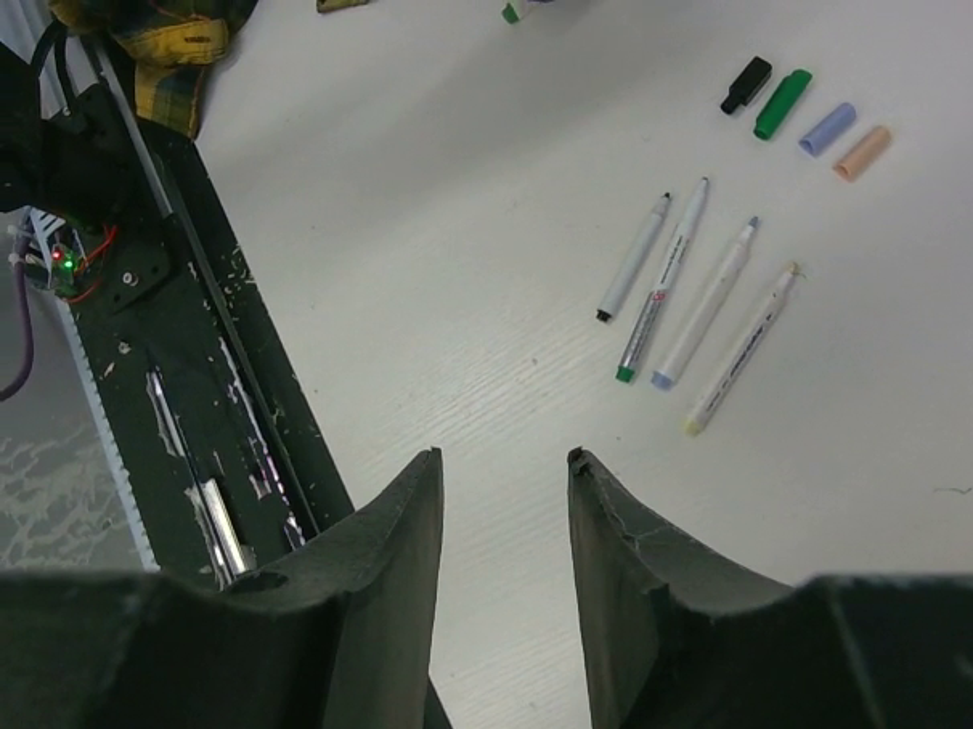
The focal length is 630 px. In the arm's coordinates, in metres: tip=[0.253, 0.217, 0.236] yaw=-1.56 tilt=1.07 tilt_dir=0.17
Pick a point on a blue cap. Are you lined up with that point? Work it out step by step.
Blue cap: pixel (840, 119)
Where the gripper would land if it went straight down: (615, 475)
Error right in the image ≈ 0.131 m
Error up in the image ≈ 0.197 m
Image right, in the arm's axes = (cos(yaw), sin(yaw)) = (cos(-1.56), sin(-1.56)) = (0.011, -1.000)
Image up, in the arm's axes = (-sin(yaw), cos(yaw)) = (1.000, 0.011)
Move = error right × image right + error up × image up = 0.131 × (0.011, -1.000) + 0.197 × (1.000, 0.011) = (0.198, -0.129) m
New position = tip + move = (0.253, 0.217) + (0.198, -0.129) = (0.451, 0.088) m
Distance to move = √(0.198² + (-0.129)²) = 0.236 m
Lined up (within 0.02 m)? 0.236 ≥ 0.02, so no
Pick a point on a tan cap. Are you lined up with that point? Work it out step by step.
Tan cap: pixel (875, 143)
Where the gripper would land if it went straight down: (615, 475)
Error right in the image ≈ 0.148 m
Error up in the image ≈ 0.180 m
Image right, in the arm's axes = (cos(yaw), sin(yaw)) = (cos(-1.56), sin(-1.56)) = (0.011, -1.000)
Image up, in the arm's axes = (-sin(yaw), cos(yaw)) = (1.000, 0.011)
Move = error right × image right + error up × image up = 0.148 × (0.011, -1.000) + 0.180 × (1.000, 0.011) = (0.182, -0.146) m
New position = tip + move = (0.253, 0.217) + (0.182, -0.146) = (0.435, 0.071) m
Distance to move = √(0.182² + (-0.146)²) = 0.233 m
Lined up (within 0.02 m)? 0.233 ≥ 0.02, so no
